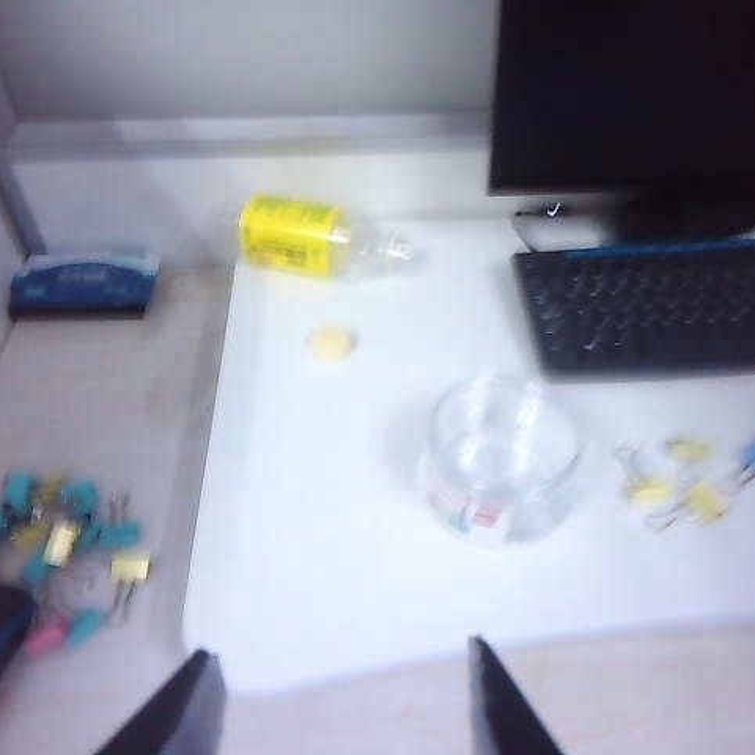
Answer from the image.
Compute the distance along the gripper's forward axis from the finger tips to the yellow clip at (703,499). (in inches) 13 inches.
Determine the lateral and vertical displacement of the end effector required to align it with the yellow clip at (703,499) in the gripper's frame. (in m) Right by 0.20 meters and down by 0.23 meters.
